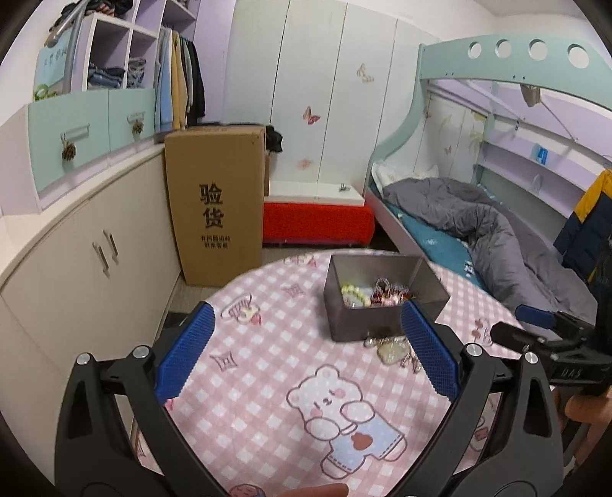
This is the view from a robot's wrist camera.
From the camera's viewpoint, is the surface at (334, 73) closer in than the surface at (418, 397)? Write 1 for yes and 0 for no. 0
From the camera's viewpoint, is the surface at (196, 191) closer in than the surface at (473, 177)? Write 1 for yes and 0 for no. 1
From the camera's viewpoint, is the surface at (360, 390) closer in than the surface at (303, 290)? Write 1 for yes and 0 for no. 1
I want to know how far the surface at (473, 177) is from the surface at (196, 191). Around 91.6 in, point to point.
